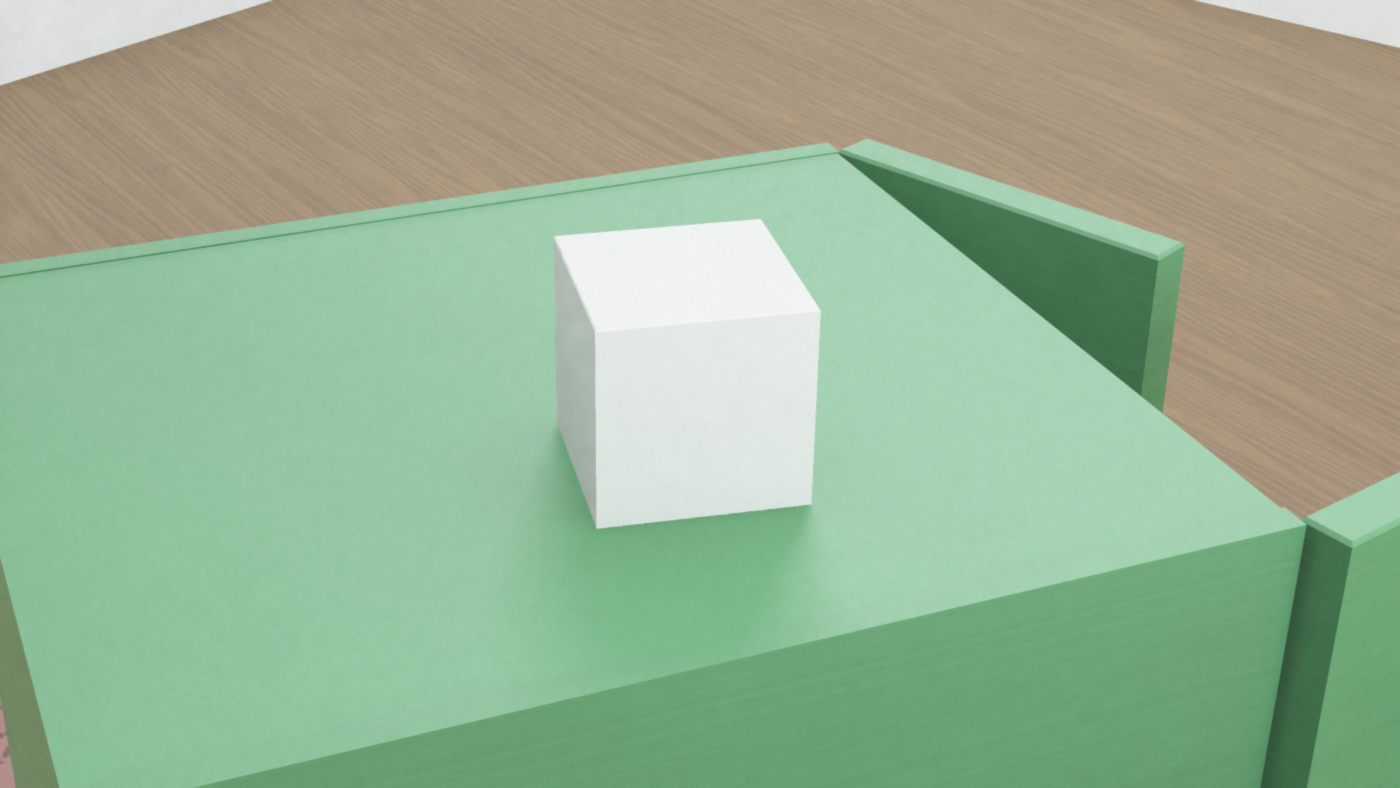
Q1. What depth would a depth sensor at the camera report for the cube located at (685, 372), in cm?
A1. 44.4 cm

Q2. What depth would a depth sensor at the camera report for the spot at pixel (1083, 344), in cm?
A2. 61.1 cm

Q3. What depth would a depth sensor at the camera report for the spot at pixel (985, 418), in cm?
A3. 50.2 cm

Q4. What depth would a depth sensor at the camera report for the spot at pixel (224, 546), in cm?
A4. 44.9 cm

Q5. What depth would a depth sensor at the camera report for the spot at pixel (1298, 25), in cm?
A5. 359.5 cm

